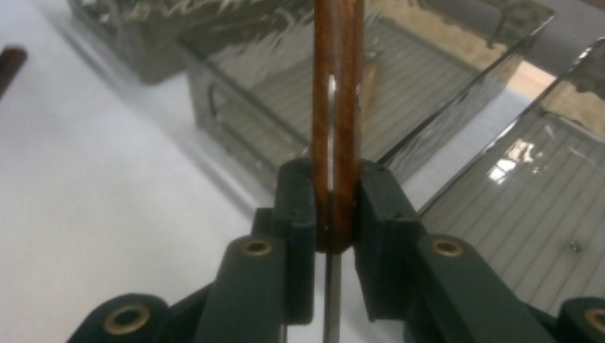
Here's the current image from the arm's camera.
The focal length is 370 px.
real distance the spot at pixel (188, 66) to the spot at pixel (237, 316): 21.5 cm
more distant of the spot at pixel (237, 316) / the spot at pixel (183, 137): the spot at pixel (183, 137)
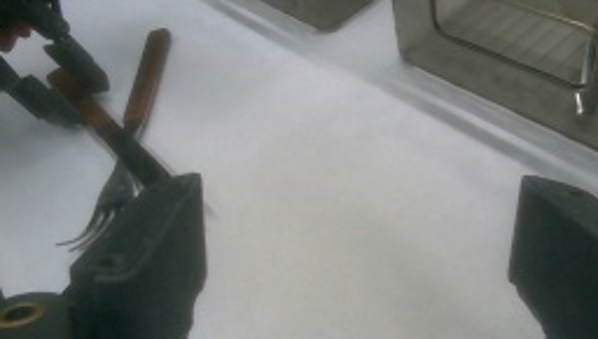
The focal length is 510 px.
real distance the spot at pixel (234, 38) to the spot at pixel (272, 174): 13.8 cm
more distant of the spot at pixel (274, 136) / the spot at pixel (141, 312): the spot at pixel (274, 136)
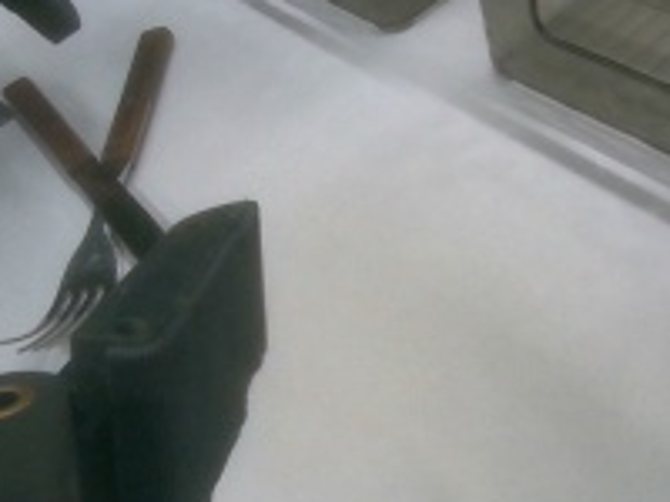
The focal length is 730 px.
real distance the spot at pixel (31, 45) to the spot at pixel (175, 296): 39.7 cm
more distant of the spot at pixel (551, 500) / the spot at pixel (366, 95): the spot at pixel (366, 95)
